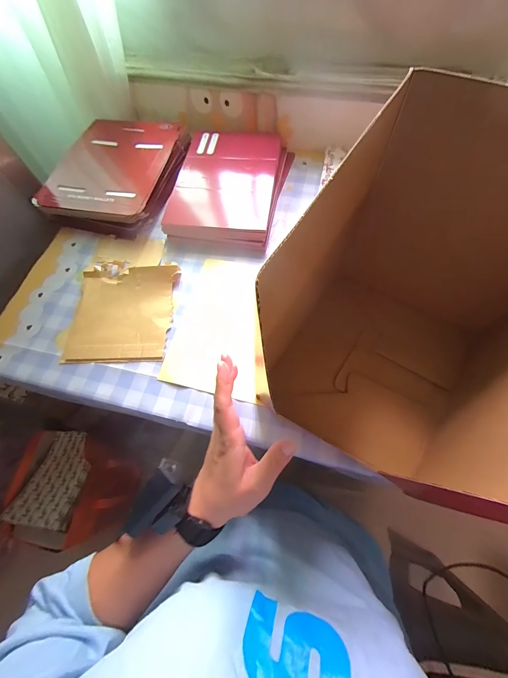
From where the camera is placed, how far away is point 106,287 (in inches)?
16.76

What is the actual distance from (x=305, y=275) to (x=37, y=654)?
458 mm

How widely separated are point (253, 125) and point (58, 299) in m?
0.502

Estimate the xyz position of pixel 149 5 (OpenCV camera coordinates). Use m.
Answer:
(-0.189, -0.600, 0.477)

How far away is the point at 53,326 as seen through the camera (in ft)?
1.333

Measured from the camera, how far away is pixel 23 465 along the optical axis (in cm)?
78.3

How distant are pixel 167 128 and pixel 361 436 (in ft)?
2.171

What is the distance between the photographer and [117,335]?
385 mm

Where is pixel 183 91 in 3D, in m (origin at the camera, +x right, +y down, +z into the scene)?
(-0.137, -0.483, 0.517)

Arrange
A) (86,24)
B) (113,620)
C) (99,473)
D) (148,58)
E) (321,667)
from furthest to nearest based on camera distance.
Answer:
(99,473)
(148,58)
(86,24)
(113,620)
(321,667)

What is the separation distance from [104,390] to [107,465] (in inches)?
20.75

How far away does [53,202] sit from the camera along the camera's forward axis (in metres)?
0.541

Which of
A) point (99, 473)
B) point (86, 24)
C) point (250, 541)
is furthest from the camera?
point (99, 473)

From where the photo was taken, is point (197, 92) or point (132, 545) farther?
point (197, 92)

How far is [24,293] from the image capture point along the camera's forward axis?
1.420ft

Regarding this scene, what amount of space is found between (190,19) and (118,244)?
47.5cm

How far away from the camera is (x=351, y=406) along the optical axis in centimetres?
32.6

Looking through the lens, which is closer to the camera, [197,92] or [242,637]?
[242,637]

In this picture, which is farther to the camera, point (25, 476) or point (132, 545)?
point (25, 476)

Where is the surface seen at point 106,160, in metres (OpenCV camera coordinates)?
(-0.343, -0.414, 0.615)

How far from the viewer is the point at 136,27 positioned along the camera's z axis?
48.6 cm

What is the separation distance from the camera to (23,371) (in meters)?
0.372

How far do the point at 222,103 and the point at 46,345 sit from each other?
21.40 inches
